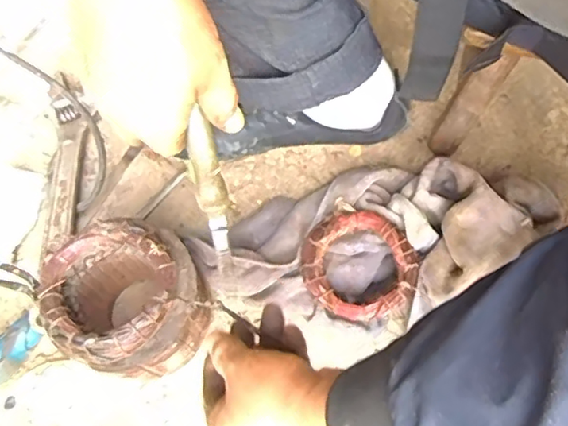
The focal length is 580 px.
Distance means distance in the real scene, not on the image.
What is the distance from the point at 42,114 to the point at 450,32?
43.8 centimetres

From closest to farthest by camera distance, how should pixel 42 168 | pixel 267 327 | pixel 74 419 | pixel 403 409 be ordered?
1. pixel 403 409
2. pixel 267 327
3. pixel 74 419
4. pixel 42 168

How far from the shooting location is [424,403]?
26.1 cm

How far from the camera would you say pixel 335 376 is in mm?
336

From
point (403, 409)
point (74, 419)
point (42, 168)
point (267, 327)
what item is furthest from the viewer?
point (42, 168)

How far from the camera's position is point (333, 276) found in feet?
1.839

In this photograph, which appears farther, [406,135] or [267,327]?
[406,135]

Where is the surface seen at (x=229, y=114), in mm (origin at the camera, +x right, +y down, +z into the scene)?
(-35, -63, 374)

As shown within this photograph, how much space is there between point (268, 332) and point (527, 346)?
0.756 ft

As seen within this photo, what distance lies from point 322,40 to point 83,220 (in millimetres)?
299

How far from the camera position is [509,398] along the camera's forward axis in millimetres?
239

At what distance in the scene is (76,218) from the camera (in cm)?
57.4

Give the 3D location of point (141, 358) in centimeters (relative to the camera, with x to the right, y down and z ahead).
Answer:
(-11.1, 11.3, 45.3)

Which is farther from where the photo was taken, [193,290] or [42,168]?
[42,168]

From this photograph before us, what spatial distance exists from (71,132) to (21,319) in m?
0.194

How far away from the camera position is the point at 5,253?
57.5 cm

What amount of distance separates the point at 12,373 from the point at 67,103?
27.6cm

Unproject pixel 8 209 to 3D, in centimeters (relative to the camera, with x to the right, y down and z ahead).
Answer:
(-28.2, -0.4, 59.5)

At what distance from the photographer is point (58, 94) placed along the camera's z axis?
61.7cm

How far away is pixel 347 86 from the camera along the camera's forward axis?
20.01 inches

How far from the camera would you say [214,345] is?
0.412 m

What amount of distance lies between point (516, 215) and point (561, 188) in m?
0.104
